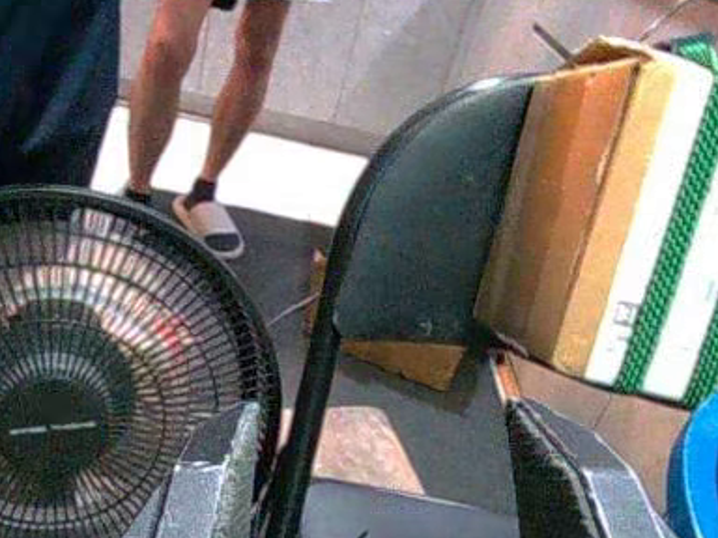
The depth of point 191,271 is 0.55 metres.
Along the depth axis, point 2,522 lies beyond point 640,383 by 0.11 metres.
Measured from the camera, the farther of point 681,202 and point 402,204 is point 402,204.
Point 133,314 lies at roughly 0.54 metres from the camera.
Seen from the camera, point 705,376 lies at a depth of 0.42 metres.
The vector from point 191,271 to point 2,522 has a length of 0.24 metres.
